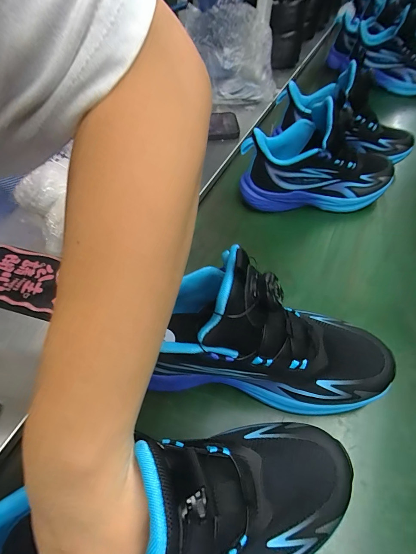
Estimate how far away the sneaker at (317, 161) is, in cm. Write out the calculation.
Edges: (240, 178), (393, 177)
Actual size across the view ≈ 22.7 cm
Size in pixels = √((393 - 240)² + (178 - 177)²) = 153 px
Focal length ≈ 300 px
Depth = focal length × actual size / size in pixels = 300 × 22.7 / 153 = 44.5 cm
